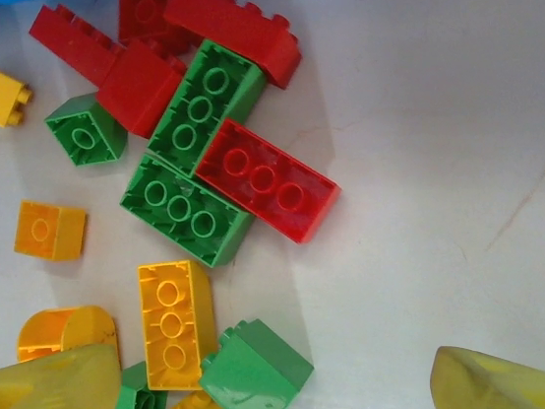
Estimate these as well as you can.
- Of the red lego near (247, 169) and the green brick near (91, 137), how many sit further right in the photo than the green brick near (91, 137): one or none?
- One.
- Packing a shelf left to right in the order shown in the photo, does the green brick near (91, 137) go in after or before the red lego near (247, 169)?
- Before.
